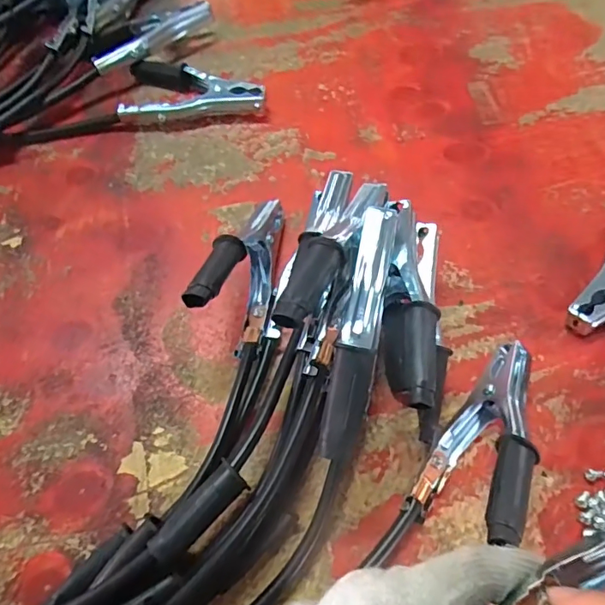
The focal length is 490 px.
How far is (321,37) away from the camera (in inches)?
21.34

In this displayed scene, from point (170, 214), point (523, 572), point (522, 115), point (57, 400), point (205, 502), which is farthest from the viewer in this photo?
point (522, 115)

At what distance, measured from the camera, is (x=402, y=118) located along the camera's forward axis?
0.481 metres

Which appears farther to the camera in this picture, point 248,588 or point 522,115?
point 522,115

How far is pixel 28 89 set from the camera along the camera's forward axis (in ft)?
1.569

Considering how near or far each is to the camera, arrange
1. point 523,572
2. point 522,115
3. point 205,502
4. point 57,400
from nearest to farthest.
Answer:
point 523,572
point 205,502
point 57,400
point 522,115

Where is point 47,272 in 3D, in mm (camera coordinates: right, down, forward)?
(-209, -25, 399)

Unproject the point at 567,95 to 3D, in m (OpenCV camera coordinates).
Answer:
(0.268, -0.209, 0.493)

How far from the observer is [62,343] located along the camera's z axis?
1.211 ft

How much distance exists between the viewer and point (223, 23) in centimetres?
55.0

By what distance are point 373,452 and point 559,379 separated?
0.147m

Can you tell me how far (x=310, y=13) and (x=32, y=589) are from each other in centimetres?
59.9

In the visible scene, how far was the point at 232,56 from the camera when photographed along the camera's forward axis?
52.5 centimetres

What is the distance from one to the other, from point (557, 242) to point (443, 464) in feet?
0.713

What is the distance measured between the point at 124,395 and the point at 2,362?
0.332 feet

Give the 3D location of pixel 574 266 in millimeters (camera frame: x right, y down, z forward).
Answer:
(220, -29, 395)

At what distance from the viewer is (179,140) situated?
0.471 meters

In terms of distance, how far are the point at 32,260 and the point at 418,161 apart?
348 millimetres

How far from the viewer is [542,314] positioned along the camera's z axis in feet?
1.231

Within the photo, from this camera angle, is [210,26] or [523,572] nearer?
[523,572]

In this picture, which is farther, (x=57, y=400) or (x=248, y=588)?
(x=57, y=400)

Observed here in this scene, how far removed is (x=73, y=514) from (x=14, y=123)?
14.43 inches

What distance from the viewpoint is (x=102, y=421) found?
0.342m
